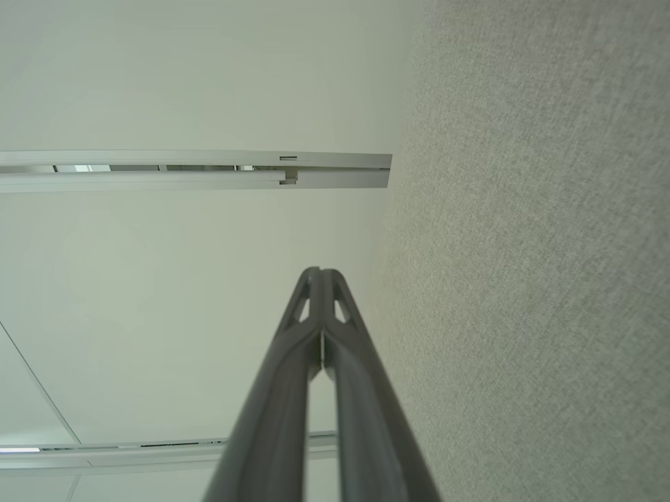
range to the point at (31, 374) (centimeters) = 85.7
the point at (476, 78) z distance from camera (centimeters) = 22.0
Distance (the point at (657, 260), the point at (31, 374)) (centimeters) = 123.2
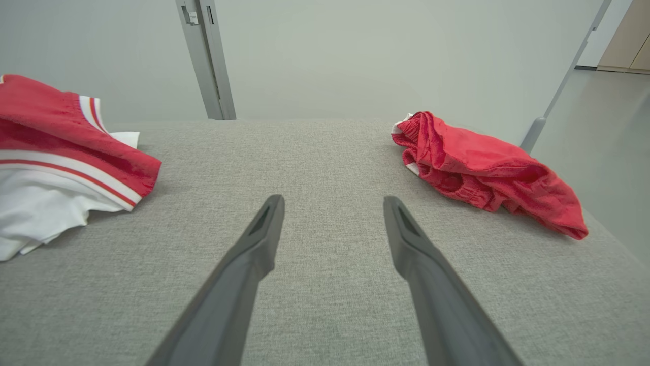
range to the point at (419, 257) (centimeters) = 7.7
the point at (603, 288) z distance from camera (centimeters) = 18.5
Distance (the point at (419, 257), the point at (355, 124)) (centimeters) = 33.9
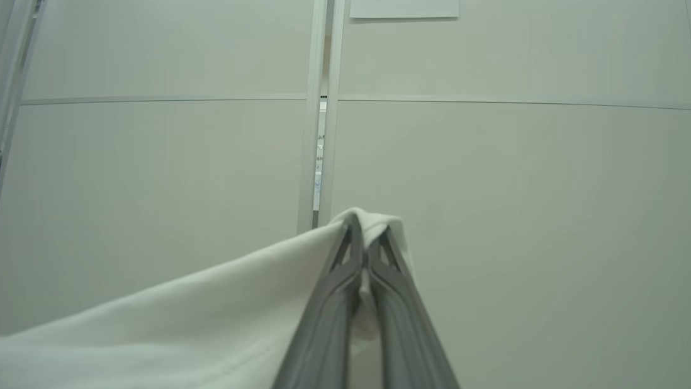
range to the point at (65, 43) (centimeters) = 96.4
the point at (605, 303) z distance from camera (centimeters) = 68.3
Distance (the point at (364, 84), the point at (391, 166)) (centimeters) = 23.8
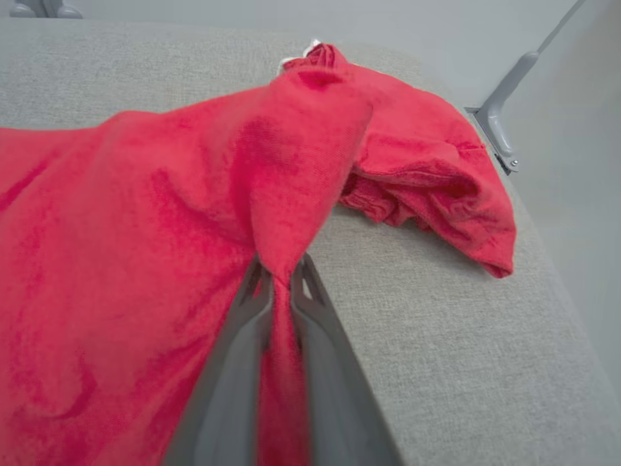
range to the point at (462, 54) (centimeters) = 71.9
the point at (506, 262) z distance from camera (centimeters) = 21.1
Distance (the point at (88, 101), the point at (462, 54)) (centimeters) = 76.2
